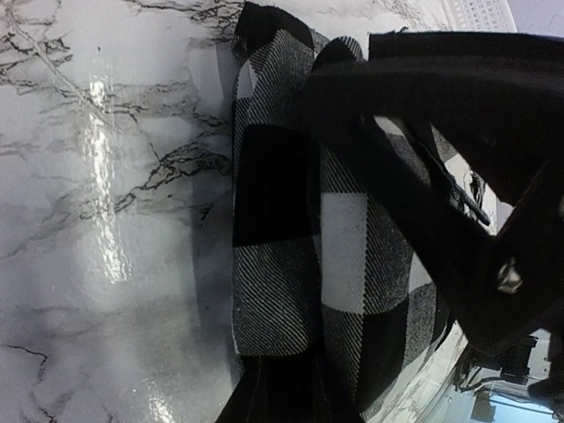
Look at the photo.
Query: How far from the camera would you say the spot at [183, 104] is? I need it in mm.
Result: 105
Query: Let me know the depth of the spot at [204, 51]. I need it in mm.
Result: 109
Query: how far between the spot at [286, 347] and the spot at [56, 270]
I need it in mm.
Result: 81
Query: In the actual world, the spot at [204, 16] is how far from the spot at [95, 345]? I need it in mm.
Result: 140
